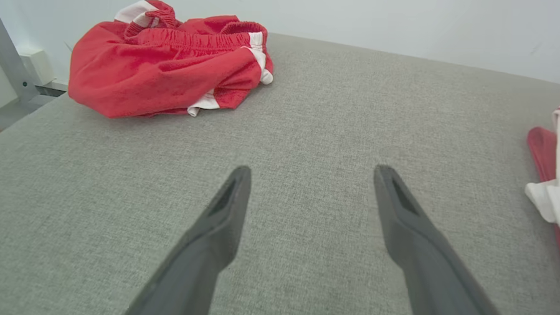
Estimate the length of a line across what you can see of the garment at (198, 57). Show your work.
Actual size ≈ 18.2 cm
Opposite edges: (71, 59), (268, 56)
Size in the image = √((268 - 71)² + (59 - 56)²) = 197 px
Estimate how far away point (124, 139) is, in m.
0.236
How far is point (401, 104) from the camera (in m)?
0.290
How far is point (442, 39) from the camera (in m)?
0.550
